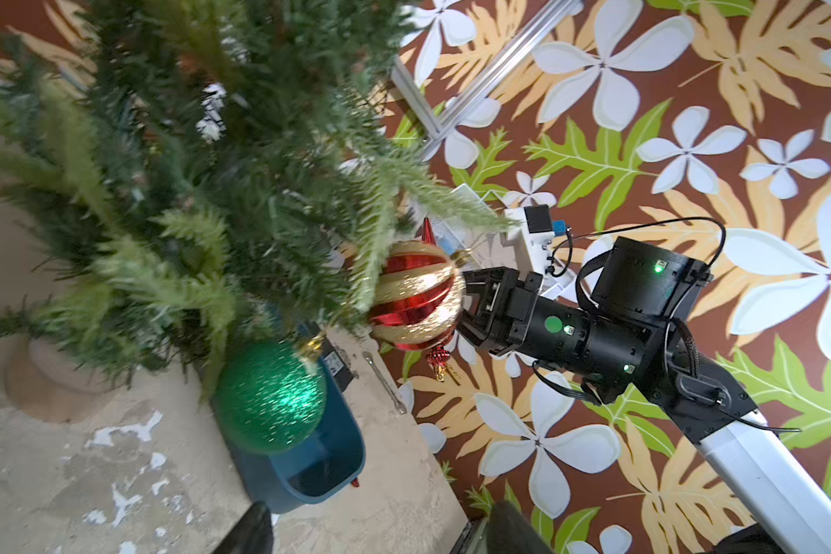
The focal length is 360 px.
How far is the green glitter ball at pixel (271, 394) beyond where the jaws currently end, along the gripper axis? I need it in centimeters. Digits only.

8

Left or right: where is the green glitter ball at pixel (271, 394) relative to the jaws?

left

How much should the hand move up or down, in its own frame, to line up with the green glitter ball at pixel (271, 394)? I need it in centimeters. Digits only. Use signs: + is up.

-2

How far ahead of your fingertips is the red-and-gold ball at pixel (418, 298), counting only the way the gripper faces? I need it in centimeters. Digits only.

15

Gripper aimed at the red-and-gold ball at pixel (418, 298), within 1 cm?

no

